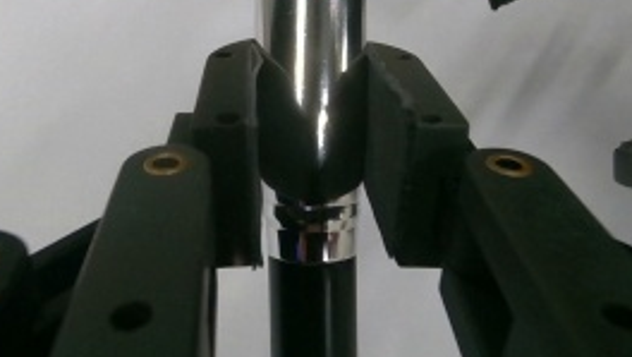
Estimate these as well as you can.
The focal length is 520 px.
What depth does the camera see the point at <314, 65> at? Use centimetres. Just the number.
9.6

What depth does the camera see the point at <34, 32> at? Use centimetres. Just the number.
23.9

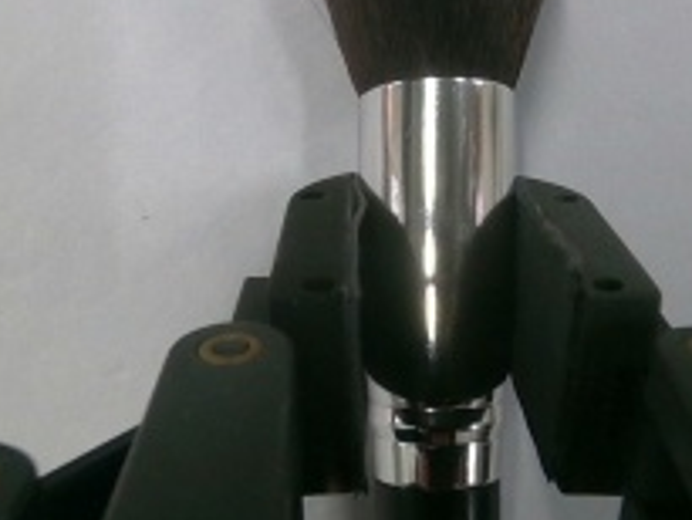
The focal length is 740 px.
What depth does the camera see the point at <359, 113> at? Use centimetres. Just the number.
10.8

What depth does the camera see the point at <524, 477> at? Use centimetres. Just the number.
10.5

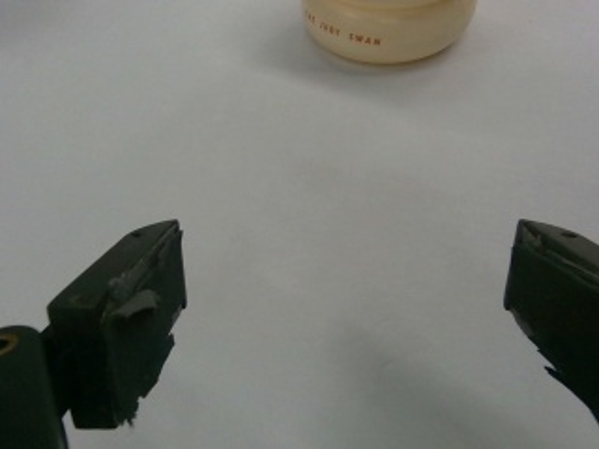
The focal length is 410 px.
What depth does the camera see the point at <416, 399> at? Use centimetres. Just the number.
13.4

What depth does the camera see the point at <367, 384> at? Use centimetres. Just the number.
13.8

